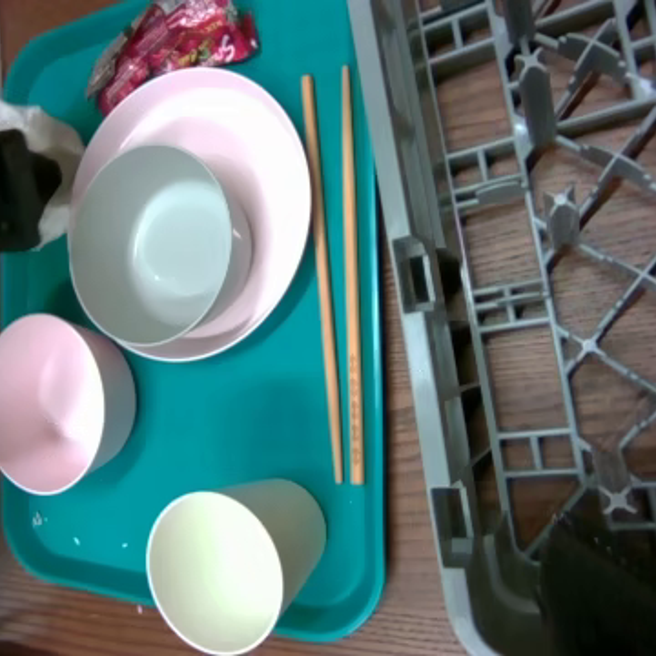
If I add a logo on one half, which half keeps it off the red wrapper, right or left? right
Should a stitched panorama frame go on the right or left edge to reveal more space on the red wrapper's side of the gripper? left
